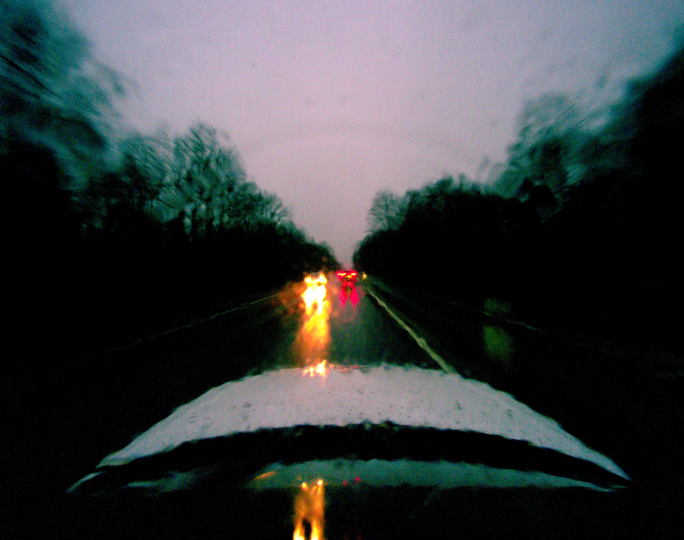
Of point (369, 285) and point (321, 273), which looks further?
point (321, 273)

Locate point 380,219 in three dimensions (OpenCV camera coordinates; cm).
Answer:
(610, -885, 4655)

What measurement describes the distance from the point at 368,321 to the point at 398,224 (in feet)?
105

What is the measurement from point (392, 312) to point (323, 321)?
2.63 meters

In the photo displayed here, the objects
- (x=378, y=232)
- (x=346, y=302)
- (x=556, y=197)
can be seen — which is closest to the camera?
(x=556, y=197)

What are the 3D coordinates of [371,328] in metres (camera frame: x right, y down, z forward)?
(0.64, 1.52, 6.61)

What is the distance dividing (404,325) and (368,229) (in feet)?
140

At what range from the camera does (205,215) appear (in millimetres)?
25299

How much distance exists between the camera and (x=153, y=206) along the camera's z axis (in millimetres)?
13796

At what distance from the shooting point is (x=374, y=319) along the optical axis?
25.4ft

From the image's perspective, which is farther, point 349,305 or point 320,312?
point 349,305

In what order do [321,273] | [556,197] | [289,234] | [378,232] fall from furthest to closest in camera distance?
[378,232], [289,234], [321,273], [556,197]

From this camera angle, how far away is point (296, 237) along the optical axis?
45.8 m

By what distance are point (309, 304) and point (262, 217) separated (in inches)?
805

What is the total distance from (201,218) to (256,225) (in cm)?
549

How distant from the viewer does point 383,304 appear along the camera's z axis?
11.0 metres

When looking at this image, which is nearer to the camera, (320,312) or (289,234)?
(320,312)

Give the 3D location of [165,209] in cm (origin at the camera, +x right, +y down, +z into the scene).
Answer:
(-939, -303, 1325)

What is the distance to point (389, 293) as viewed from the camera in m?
17.0

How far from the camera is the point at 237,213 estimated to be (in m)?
24.7

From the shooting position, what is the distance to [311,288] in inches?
1112

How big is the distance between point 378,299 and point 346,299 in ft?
41.3

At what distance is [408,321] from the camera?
7.92 m
